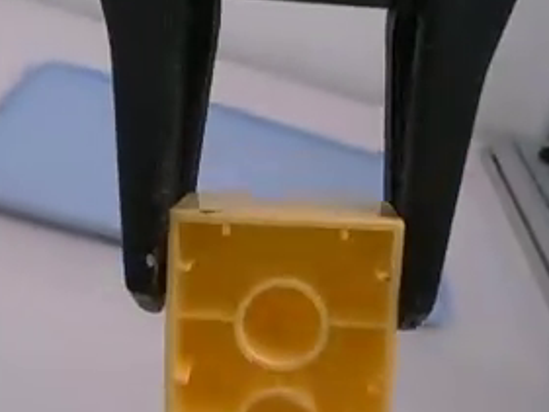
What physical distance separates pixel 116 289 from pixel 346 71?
524 mm

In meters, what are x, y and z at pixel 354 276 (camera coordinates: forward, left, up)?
(0.104, -0.011, -0.010)

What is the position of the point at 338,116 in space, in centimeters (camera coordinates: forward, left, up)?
(88.3, -7.5, 10.3)

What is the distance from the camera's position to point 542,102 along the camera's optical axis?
0.920 meters

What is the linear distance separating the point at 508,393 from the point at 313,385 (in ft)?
1.493

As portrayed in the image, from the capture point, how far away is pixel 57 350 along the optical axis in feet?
1.404

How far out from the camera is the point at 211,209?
0.104 m

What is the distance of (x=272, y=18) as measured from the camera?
90.5cm

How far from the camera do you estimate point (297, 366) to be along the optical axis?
0.345 feet

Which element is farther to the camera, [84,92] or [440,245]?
[84,92]

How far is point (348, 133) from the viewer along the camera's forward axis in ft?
2.762

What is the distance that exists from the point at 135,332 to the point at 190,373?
363 mm

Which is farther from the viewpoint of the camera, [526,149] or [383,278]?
[526,149]

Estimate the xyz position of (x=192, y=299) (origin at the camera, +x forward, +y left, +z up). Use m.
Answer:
(0.106, 0.011, -0.013)

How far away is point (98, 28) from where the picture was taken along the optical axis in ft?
2.932

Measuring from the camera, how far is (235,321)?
0.346ft

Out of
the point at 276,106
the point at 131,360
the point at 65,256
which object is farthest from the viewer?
the point at 276,106

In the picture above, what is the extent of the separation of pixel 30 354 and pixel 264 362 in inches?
13.60

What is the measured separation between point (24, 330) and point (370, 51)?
602 millimetres

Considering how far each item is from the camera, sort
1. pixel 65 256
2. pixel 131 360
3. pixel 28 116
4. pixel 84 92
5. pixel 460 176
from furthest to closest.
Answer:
pixel 84 92 > pixel 28 116 > pixel 65 256 > pixel 131 360 > pixel 460 176

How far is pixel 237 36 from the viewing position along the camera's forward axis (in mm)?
916

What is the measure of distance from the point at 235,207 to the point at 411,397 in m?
0.408
